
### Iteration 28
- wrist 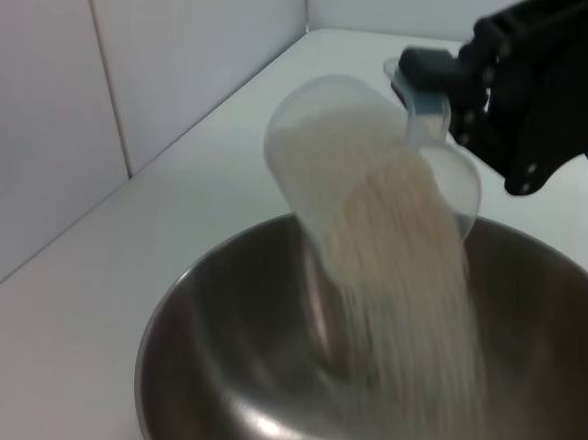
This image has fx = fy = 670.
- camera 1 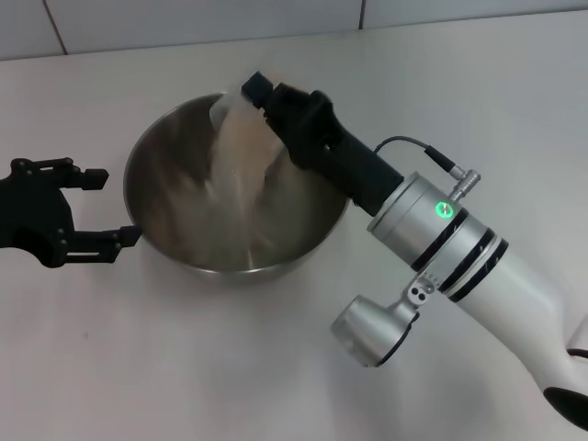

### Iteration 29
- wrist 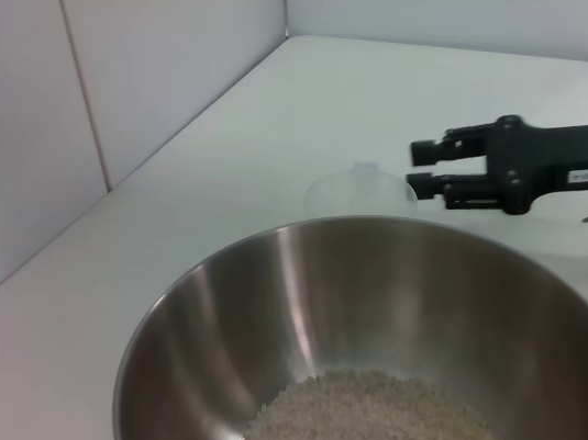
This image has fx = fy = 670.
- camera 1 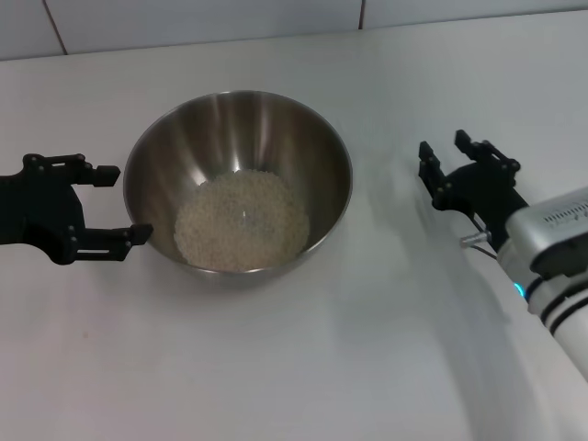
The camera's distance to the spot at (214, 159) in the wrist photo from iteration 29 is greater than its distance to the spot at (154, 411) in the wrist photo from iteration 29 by 30.4 centimeters.
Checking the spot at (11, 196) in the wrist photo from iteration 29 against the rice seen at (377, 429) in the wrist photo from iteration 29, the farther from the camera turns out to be the spot at (11, 196) in the wrist photo from iteration 29.
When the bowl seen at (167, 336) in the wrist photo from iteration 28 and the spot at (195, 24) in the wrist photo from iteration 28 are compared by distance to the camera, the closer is the bowl seen at (167, 336) in the wrist photo from iteration 28.
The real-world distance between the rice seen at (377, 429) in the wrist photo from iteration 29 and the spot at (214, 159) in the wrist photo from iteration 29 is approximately 32.4 centimeters.
